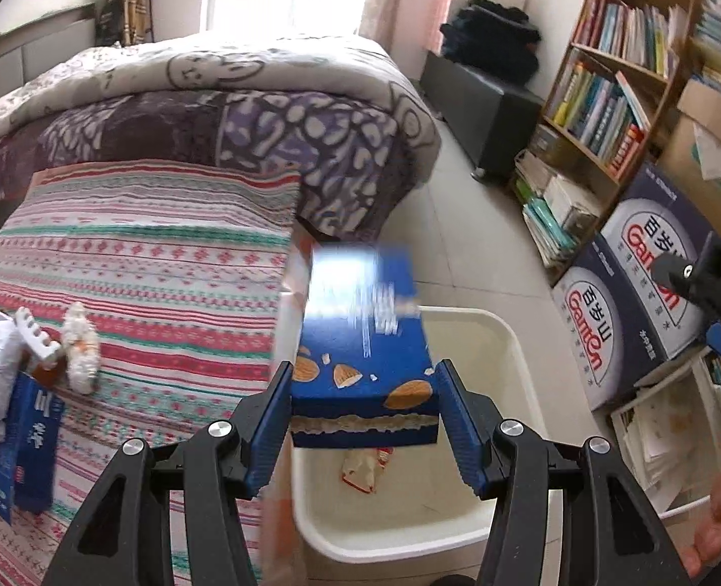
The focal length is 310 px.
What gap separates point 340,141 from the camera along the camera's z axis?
1.377ft

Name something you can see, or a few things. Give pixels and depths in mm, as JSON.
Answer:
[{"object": "blue almond box", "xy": [365, 356], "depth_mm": 116}, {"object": "white bin", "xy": [516, 356], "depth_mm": 291}]

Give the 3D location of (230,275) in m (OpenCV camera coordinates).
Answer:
(-0.130, -0.017, 0.294)

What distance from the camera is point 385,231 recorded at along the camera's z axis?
2.622 feet

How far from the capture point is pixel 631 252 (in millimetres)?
487

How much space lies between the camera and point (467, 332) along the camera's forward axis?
1.058 feet

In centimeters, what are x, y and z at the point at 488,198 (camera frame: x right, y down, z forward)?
(47.0, -34.7, 104.0)

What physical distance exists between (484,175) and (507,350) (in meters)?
1.01

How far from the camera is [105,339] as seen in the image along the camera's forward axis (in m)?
0.22

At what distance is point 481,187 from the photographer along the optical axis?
1086 millimetres

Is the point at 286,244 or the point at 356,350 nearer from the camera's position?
the point at 356,350

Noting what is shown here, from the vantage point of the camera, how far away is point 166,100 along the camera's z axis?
1.281 feet

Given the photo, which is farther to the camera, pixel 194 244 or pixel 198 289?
pixel 194 244

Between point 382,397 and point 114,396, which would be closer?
point 382,397

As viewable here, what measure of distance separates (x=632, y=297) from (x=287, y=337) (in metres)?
0.67

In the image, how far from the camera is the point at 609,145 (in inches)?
22.08

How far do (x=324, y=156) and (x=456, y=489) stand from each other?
1.687ft

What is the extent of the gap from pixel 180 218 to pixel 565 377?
803 mm
